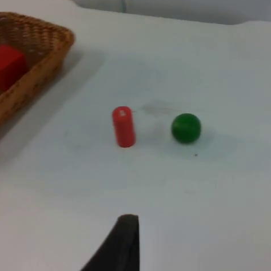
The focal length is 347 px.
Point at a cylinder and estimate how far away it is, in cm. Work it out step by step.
Pixel: (123, 127)
Opposite edges: (114, 128), (134, 125)
Span in the image = √((134 - 114)² + (128 - 125)²) = 20 px
True span ≈ 2.8 cm
Distance = focal length · true span / span in the image = 347 · 2.8 / 20 = 48.6 cm
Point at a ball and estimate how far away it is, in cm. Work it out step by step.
Pixel: (186, 128)
Opposite edges: (171, 128), (201, 128)
Span in the image = 201 - 171 = 30 px
True span ≈ 4.4 cm
Distance = focal length · true span / span in the image = 347 · 4.4 / 30 = 50.9 cm
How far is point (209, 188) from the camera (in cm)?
46.6
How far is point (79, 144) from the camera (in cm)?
52.7
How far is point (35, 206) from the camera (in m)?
0.459
